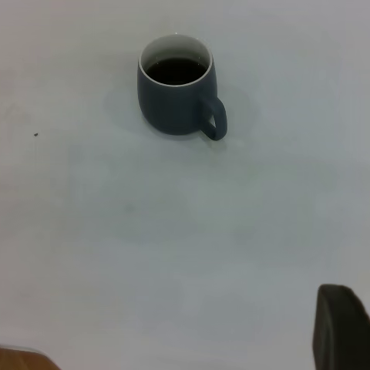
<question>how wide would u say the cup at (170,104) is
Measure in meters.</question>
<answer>Best guess: 0.093 m.</answer>
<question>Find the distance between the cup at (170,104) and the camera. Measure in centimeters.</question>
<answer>It's 51.3 cm away.</answer>
